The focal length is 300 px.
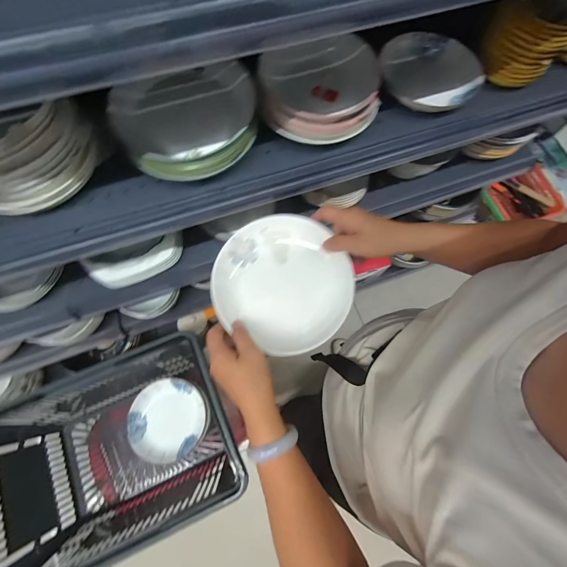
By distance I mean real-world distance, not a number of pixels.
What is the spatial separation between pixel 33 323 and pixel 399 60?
882mm

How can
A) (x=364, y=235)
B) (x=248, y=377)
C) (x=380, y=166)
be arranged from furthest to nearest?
(x=380, y=166) → (x=364, y=235) → (x=248, y=377)

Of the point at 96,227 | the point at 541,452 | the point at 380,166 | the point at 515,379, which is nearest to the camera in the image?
the point at 541,452

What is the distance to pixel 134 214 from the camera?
0.458 m

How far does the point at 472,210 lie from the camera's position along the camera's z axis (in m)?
0.998

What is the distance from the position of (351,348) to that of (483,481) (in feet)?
0.936

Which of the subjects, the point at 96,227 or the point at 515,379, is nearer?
the point at 515,379

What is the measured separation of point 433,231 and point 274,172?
0.250 metres

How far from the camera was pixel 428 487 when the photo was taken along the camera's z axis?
19.1cm

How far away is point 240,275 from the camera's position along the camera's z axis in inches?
16.51

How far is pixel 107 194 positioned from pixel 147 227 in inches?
2.71

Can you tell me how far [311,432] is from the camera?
61.7 centimetres

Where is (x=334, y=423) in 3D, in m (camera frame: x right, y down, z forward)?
(0.068, 0.186, 0.405)

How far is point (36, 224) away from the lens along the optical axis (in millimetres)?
421

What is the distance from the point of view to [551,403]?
177mm

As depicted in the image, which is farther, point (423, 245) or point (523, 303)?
point (423, 245)

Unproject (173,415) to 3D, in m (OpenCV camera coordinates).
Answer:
(-0.252, 0.301, 0.693)

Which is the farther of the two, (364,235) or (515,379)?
(364,235)

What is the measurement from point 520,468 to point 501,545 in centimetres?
3.6

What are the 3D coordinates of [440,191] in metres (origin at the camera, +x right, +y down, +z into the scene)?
(0.394, -0.232, 0.762)

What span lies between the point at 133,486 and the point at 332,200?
2.673 ft

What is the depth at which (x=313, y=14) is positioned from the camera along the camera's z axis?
269 millimetres

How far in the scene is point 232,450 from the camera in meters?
0.550
